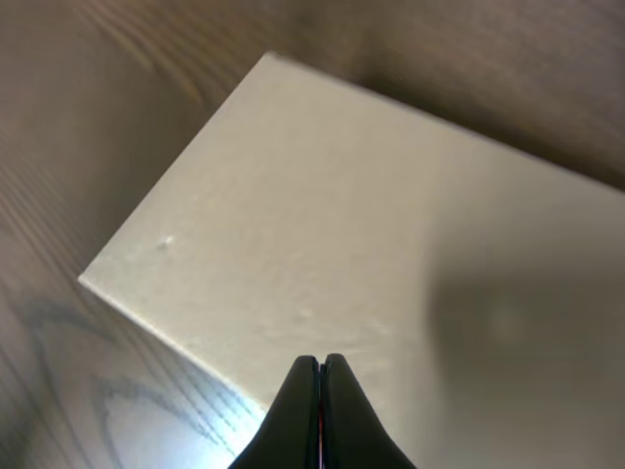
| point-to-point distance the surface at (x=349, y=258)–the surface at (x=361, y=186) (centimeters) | 3 |
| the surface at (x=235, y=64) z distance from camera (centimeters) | 33 |
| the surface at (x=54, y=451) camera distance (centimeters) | 31 |
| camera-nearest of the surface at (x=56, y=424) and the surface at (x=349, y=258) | surface at (x=349, y=258) |
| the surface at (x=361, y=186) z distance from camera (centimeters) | 18 |
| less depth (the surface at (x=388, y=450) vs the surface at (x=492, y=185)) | surface at (x=388, y=450) |
